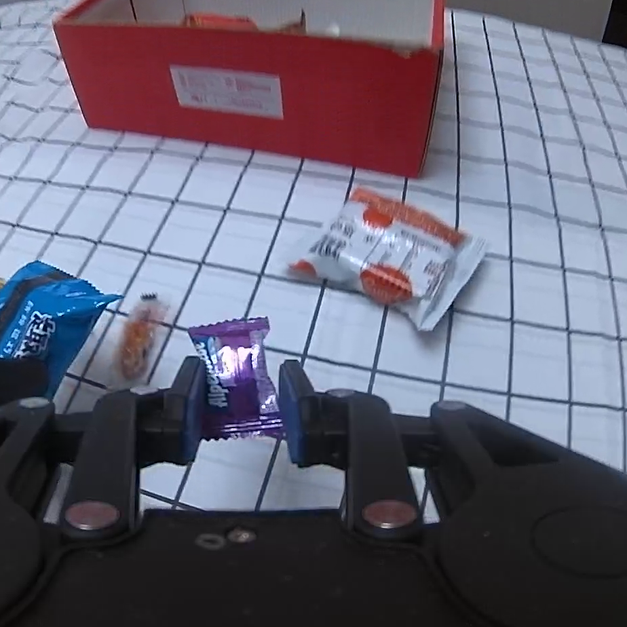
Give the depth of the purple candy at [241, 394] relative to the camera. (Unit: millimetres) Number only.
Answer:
141
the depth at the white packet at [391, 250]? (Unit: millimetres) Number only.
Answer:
271
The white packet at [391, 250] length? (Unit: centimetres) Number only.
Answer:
8.7
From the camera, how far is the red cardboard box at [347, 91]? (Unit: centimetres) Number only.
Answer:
30.2
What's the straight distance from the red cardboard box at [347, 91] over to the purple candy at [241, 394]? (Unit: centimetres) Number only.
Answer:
22.4
